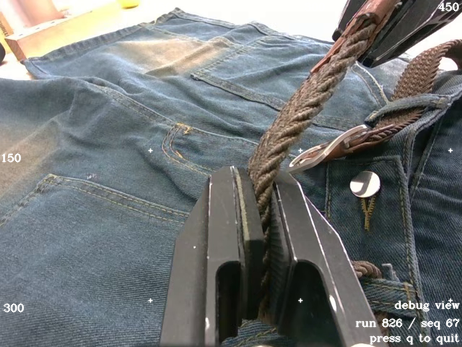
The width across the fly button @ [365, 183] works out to 2 cm.
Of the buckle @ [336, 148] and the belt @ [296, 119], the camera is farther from the buckle.
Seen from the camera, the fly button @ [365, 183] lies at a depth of 16 cm.
